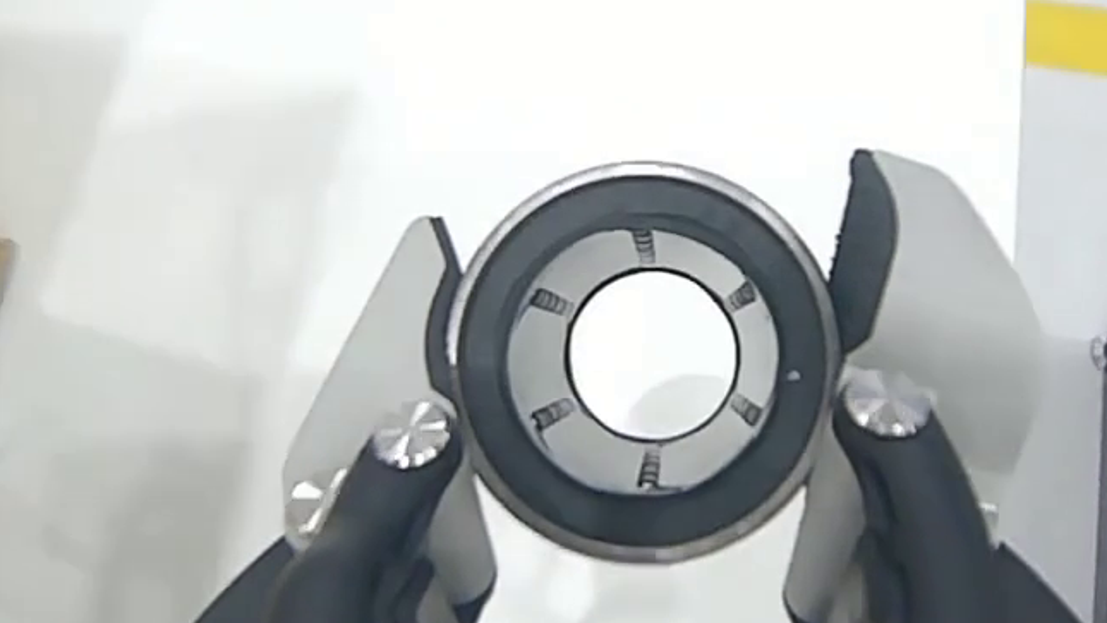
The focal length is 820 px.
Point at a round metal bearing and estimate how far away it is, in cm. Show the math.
Pixel: (601, 489)
Endpoints: (606, 169), (687, 557)
Size in pixels = √((687 − 606)² + (557 − 169)²) = 396 px
Actual size ≈ 5.2 cm
Depth = focal length × actual size / size in pixels = 820 × 5.2 / 396 = 10.8 cm
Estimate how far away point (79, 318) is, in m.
0.297
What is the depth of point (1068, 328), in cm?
91.6
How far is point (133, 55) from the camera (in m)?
0.327
